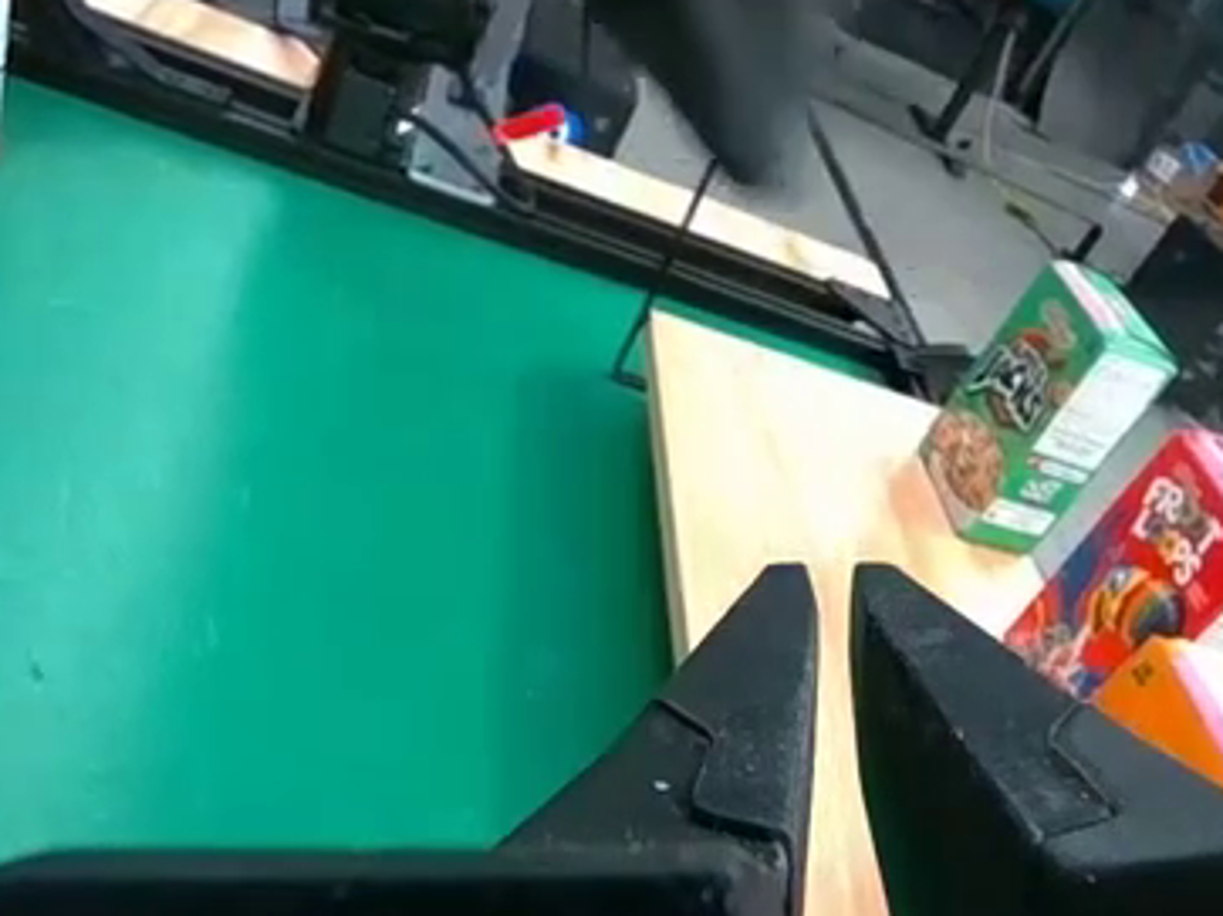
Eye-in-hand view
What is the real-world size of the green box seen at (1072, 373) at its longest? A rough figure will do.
13 centimeters.
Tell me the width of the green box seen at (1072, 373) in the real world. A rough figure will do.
8 centimeters.
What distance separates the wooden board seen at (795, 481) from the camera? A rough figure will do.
50 centimeters.
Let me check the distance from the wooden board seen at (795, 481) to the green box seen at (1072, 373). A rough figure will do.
13 centimeters.
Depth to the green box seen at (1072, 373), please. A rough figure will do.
48 centimeters.
